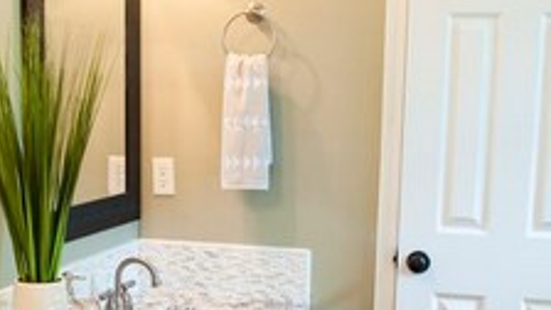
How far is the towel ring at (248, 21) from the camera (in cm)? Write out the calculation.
Edge pixels: (221, 30), (275, 30)
Real span ≈ 16.5 cm
Span in pixels = 275 - 221 = 54 px
Focal length ≈ 1100 px
Depth = focal length * real span / span in pixels = 1100 * 16.5 / 54 = 336.1 cm
